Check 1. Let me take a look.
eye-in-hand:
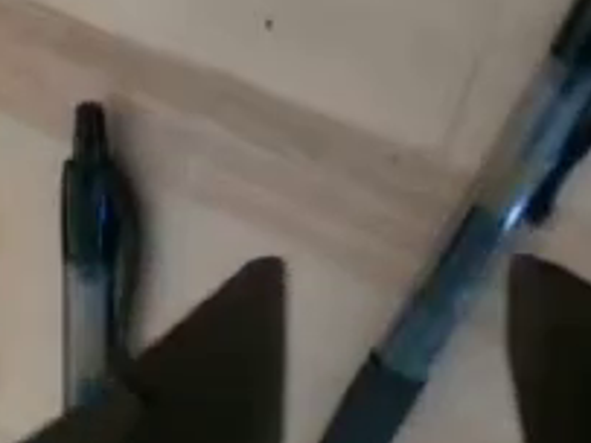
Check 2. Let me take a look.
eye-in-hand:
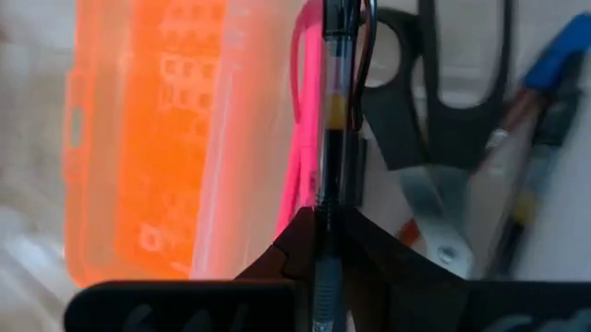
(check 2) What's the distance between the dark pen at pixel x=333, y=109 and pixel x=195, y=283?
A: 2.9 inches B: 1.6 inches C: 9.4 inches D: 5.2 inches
A: 2.9 inches
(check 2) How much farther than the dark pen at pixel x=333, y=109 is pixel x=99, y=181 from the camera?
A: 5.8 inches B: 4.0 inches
A: 5.8 inches
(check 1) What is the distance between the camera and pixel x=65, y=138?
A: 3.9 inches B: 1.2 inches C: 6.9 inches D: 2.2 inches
C: 6.9 inches
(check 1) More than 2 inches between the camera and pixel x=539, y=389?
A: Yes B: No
A: Yes
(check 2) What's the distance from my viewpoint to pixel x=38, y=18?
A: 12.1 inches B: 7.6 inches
A: 12.1 inches
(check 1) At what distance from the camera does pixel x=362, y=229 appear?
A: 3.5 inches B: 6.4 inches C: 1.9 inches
B: 6.4 inches
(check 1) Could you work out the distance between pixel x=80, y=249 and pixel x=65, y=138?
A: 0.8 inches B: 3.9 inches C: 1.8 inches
A: 0.8 inches
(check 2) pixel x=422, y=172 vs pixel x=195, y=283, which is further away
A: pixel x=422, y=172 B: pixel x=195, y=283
A: pixel x=422, y=172
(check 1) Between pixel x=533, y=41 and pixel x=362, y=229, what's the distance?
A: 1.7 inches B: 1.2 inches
A: 1.7 inches
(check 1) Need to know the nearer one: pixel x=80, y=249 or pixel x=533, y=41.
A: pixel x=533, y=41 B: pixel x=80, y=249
A: pixel x=533, y=41
